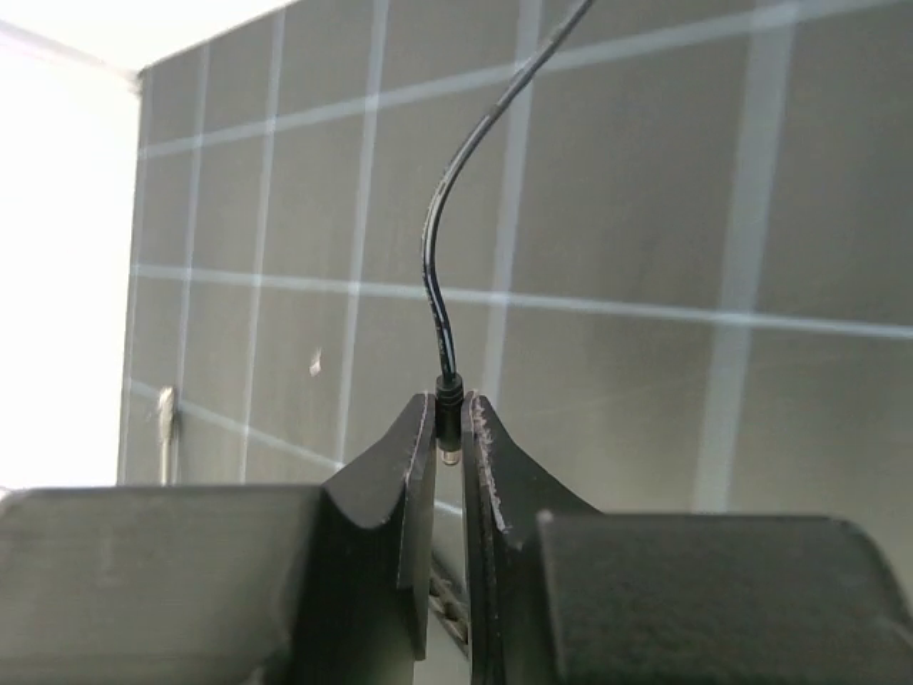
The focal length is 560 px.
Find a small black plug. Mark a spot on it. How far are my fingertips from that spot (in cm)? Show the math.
Where the fingertips would meet: pixel (448, 409), depth ≈ 14.9 cm
Small black plug: pixel (448, 391), depth ≈ 13.7 cm
Forward = object depth − fingertip depth = 13.7 − 14.9 = -1.2 cm
Right of the fingertips ≈ 0.0 cm
Down from the fingertips ≈ -0.6 cm
Straight-line distance = √(forward² + right² + down²) = √((-1.2)² + 0.0² + (-0.6)²) = 1.3 cm
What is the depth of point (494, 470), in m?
0.09
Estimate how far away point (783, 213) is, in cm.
19.4
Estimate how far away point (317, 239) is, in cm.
35.2
